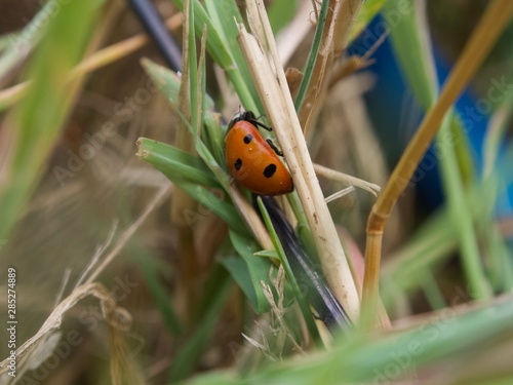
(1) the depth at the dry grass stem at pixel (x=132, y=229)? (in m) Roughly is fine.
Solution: 0.08 meters
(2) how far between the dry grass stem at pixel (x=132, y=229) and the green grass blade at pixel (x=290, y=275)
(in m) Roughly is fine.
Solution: 0.02 meters
